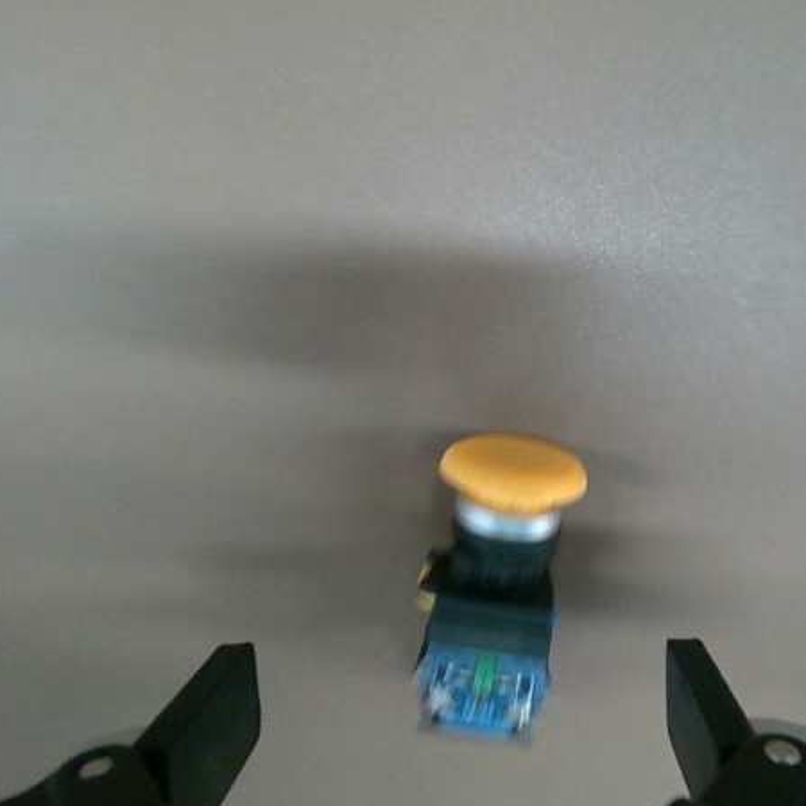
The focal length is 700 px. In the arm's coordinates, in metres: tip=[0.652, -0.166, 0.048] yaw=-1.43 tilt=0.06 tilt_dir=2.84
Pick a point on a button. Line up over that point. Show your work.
Button: at (498, 586)
Where the gripper would land: (469, 607)
Error right in the image ≈ 0.008 m
Error up in the image ≈ 0.004 m
Image right, in the arm's axes = (cos(yaw), sin(yaw)) = (cos(-1.43), sin(-1.43)) = (0.140, -0.990)
Image up, in the arm's axes = (-sin(yaw), cos(yaw)) = (0.990, 0.140)
Move = error right · image right + error up · image up = 0.008 · (0.140, -0.990) + 0.004 · (0.990, 0.140) = (0.005, -0.007) m
Goal = tip + move = (0.652, -0.166) + (0.005, -0.007) = (0.657, -0.173) m
Length of the move = √(0.005² + (-0.007)²) = 0.009 m
Lined up before moving (within 0.02 m)? 0.009 < 0.02, so yes
